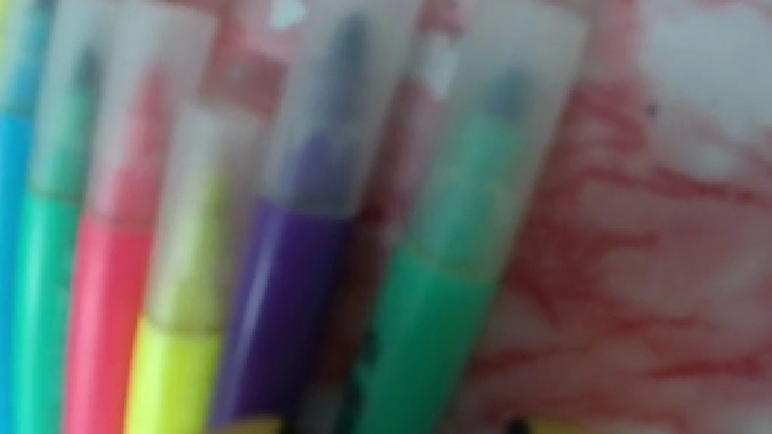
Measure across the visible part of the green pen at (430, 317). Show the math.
Actual span ~ 1.5 cm
Edge pixels: (377, 298), (478, 335)
Apparent span = sqrt((478 - 377)**2 + (335 - 298)**2) = 108 px
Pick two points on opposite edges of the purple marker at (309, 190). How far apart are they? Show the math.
Actual span ~ 1.4 cm
Edge pixels: (263, 178), (358, 204)
Apparent span = sqrt((358 - 263)**2 + (204 - 178)**2) = 98 px
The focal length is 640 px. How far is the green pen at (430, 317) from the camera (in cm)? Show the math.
Distance = focal length * actual span / apparent span = 640 * 1.5 / 108 = 8.9 cm
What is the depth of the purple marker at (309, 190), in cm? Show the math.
Distance = focal length * actual span / apparent span = 640 * 1.4 / 98 = 9.1 cm
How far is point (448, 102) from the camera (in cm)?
8.9
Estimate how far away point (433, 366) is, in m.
0.084
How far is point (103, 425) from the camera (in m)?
0.101
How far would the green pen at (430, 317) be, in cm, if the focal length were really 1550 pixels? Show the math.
Distance = focal length * actual span / apparent span = 1550 * 1.5 / 108 = 21.5 cm
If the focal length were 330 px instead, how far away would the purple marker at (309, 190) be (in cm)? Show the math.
Distance = focal length * actual span / apparent span = 330 * 1.4 / 98 = 4.7 cm
